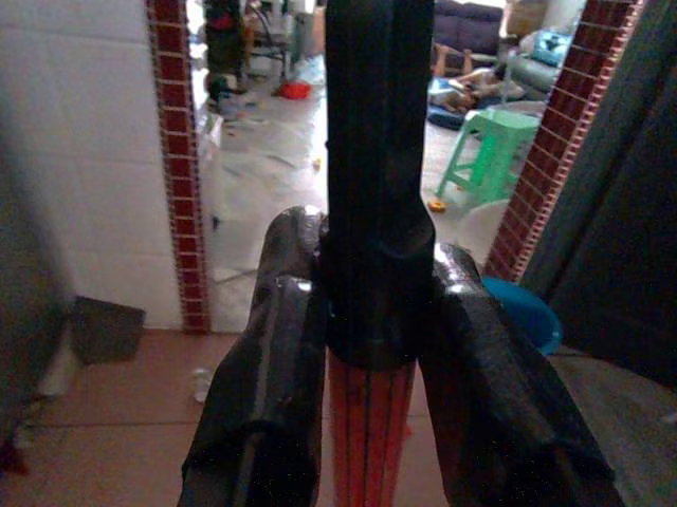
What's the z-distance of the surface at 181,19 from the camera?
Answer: 30.8 in
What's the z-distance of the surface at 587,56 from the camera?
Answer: 39.4 in
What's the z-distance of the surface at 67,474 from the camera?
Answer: 34.0 in
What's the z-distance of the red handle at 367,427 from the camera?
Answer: 4.0 in
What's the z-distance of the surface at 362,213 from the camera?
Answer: 2.8 in
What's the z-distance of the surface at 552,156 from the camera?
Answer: 43.4 in
